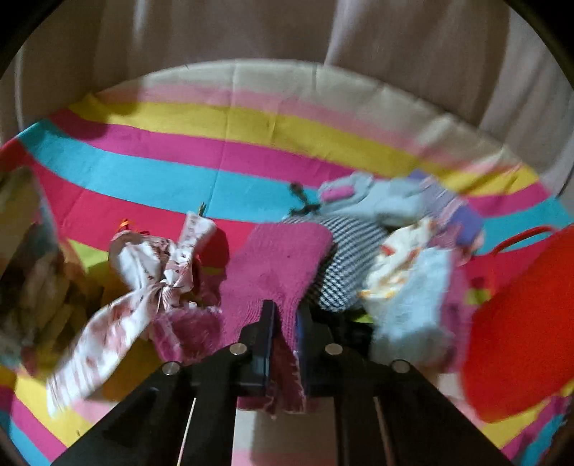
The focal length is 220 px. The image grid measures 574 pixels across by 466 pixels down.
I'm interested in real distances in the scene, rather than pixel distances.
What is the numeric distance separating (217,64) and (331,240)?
0.253 m

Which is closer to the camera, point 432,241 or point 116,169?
point 432,241

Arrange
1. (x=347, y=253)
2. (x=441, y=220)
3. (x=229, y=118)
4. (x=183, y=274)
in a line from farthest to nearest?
(x=229, y=118) → (x=441, y=220) → (x=347, y=253) → (x=183, y=274)

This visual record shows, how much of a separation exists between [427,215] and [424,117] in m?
0.169

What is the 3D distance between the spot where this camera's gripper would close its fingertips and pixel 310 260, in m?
0.036

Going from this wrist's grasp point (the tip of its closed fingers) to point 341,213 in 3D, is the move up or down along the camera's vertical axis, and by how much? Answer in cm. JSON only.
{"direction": "up", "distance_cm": 6.6}

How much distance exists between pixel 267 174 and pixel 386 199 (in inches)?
5.66

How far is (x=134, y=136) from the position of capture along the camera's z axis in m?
0.227

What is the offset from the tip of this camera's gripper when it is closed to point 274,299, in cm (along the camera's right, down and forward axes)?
(-0.5, -0.3, 0.0)

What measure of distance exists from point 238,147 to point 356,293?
0.722 ft

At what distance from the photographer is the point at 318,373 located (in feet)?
0.225

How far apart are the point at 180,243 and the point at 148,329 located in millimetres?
77

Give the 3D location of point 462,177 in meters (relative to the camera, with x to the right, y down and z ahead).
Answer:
(0.293, -0.113, 0.259)

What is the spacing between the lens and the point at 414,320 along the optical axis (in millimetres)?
112

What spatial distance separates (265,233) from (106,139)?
0.926ft

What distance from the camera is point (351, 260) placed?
0.504ft

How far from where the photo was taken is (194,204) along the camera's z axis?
241mm

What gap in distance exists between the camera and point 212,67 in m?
0.197

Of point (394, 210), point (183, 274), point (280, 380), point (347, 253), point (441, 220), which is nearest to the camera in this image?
point (280, 380)

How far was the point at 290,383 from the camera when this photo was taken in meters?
0.096

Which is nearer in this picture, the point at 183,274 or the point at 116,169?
the point at 183,274

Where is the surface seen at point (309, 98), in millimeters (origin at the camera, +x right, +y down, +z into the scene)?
(33, -182, 225)

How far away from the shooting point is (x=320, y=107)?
0.232 metres

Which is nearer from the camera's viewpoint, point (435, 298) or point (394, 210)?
point (435, 298)

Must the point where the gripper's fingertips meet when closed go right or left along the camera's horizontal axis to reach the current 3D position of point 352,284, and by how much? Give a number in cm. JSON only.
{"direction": "right", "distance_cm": 4.7}

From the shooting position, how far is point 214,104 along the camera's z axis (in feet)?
0.750

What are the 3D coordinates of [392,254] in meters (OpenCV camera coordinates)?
(0.083, 0.006, 0.152)
